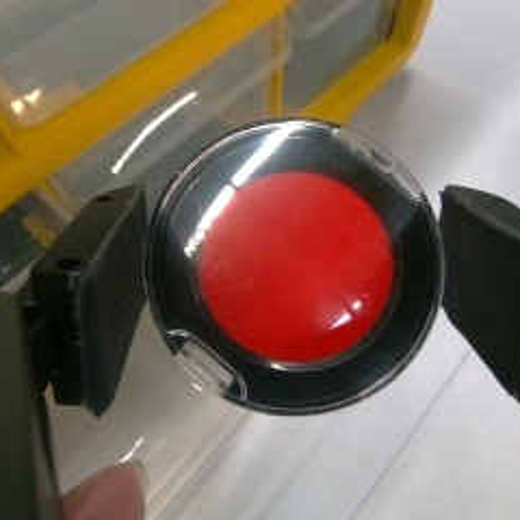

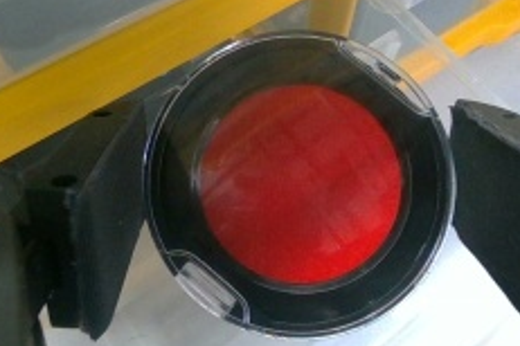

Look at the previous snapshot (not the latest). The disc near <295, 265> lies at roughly 0.09 m from the camera.
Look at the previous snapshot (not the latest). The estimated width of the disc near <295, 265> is 0.06 m.
